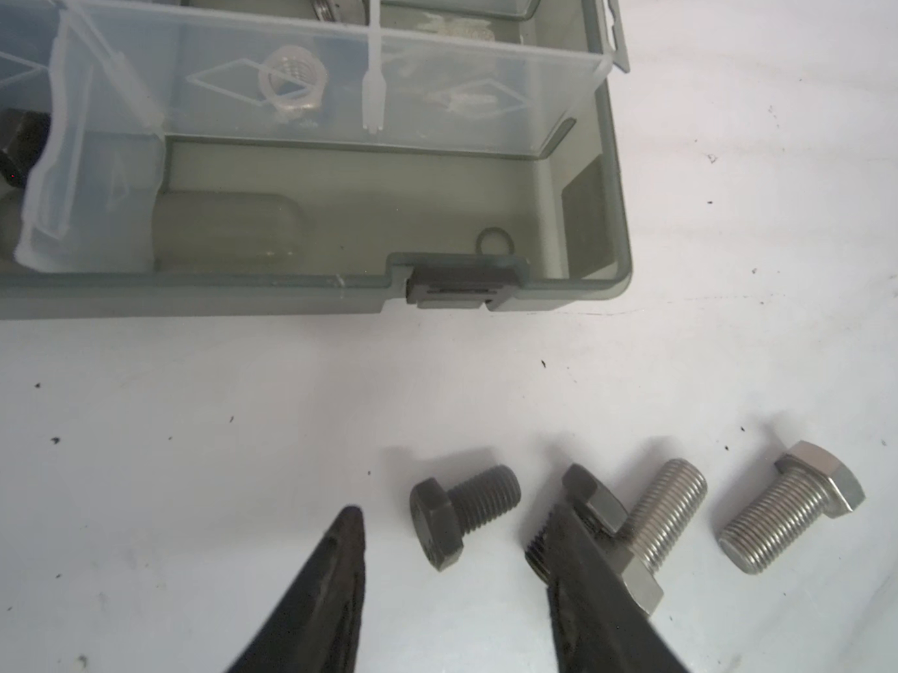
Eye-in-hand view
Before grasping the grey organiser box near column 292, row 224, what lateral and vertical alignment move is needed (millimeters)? 58 millimetres to the left and 34 millimetres up to line up with the grey organiser box.
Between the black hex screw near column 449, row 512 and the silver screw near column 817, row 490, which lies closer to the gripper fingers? The black hex screw is the closer one.
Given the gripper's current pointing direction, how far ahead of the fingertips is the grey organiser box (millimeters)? Around 91 millimetres forward.
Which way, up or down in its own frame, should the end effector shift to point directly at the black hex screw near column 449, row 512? To aim directly at the black hex screw near column 449, row 512, the end effector must shift, in its own frame, down.
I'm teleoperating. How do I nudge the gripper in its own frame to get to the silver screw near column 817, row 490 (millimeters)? The TCP reaches the silver screw near column 817, row 490 after a tool-frame translation of 132 millimetres to the right, 46 millimetres down and 47 millimetres forward.
